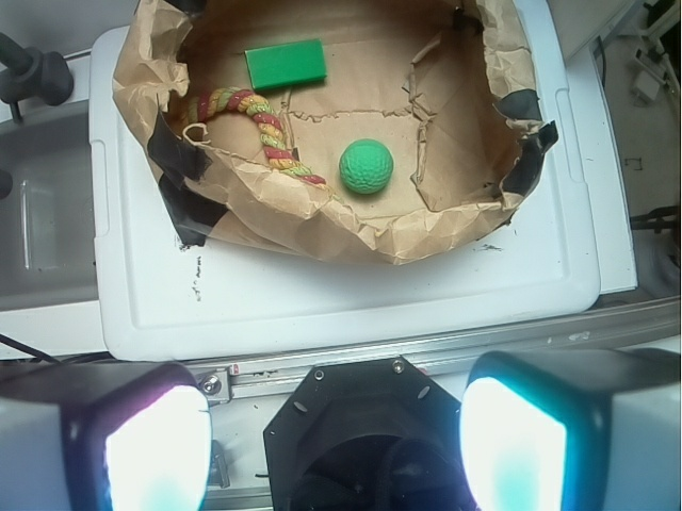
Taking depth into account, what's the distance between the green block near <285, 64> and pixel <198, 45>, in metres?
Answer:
About 0.083 metres apart.
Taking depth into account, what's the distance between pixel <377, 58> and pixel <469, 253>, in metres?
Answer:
About 0.184 metres apart.
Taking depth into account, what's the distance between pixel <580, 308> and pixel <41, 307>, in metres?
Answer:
About 0.460 metres apart.
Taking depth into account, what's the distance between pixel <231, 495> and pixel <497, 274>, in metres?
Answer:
About 0.281 metres apart.
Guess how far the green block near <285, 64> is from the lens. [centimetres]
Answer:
I'd estimate 27.9 centimetres.
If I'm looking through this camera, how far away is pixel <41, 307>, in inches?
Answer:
Around 11.4 inches.
